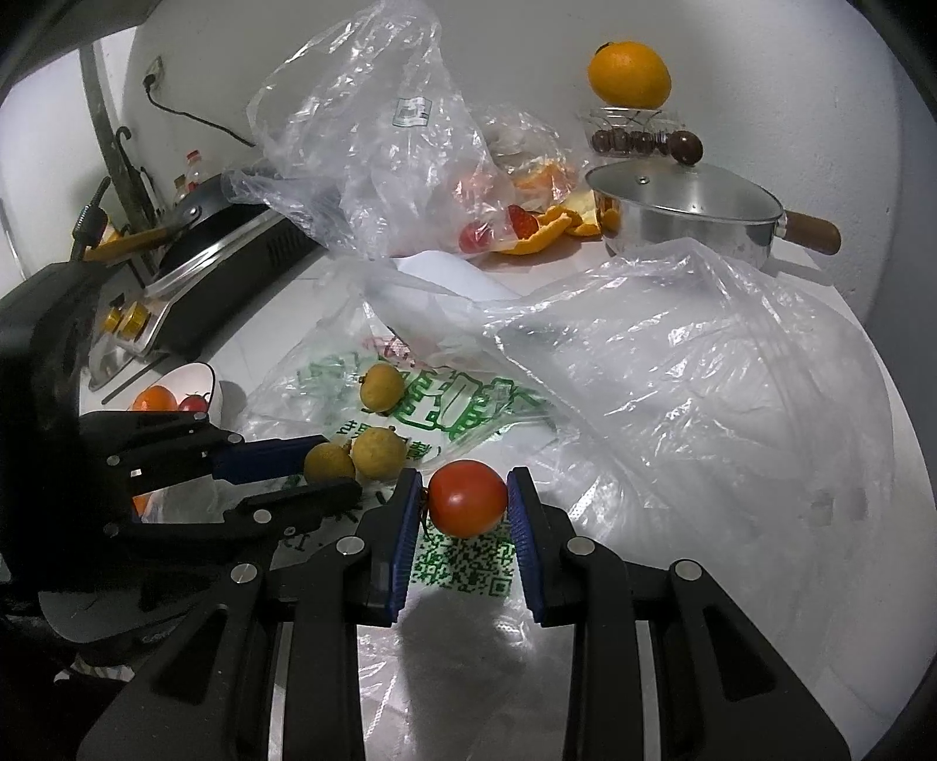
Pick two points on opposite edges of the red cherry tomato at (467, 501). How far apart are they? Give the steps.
Physical size: about 2.7 cm
Endpoints: (467, 459), (467, 538)
Size in pixels = 538 - 459 = 79 px
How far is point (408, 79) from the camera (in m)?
0.228
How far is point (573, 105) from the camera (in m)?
0.380
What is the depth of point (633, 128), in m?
0.304
